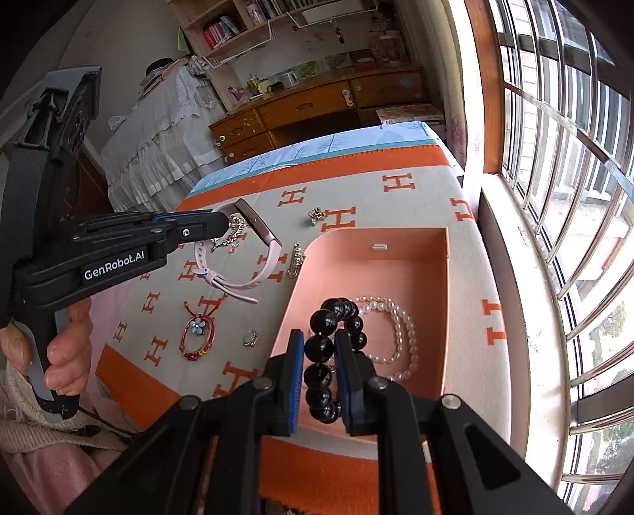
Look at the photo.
Query: From where this photo was taken, how far away is the surface at x=136, y=200? Reply in plain English.
Result: From the lens, the surface at x=136, y=200 is about 1554 millimeters away.
Query: Which is closest to the camera between the surface at x=221, y=158 and the surface at x=251, y=231? Reply in plain English.
Result: Comparing how far the surface at x=221, y=158 and the surface at x=251, y=231 are from the camera, the nearer is the surface at x=251, y=231.
Query: Is the distance from the camera to the surface at x=475, y=383 smaller than the distance from the camera to the surface at x=336, y=205? Reply YES or NO.
Result: YES
Query: Depth estimate for the surface at x=361, y=451, please. Reply in plain English.
Result: In this image, the depth of the surface at x=361, y=451 is roughly 150 millimeters.
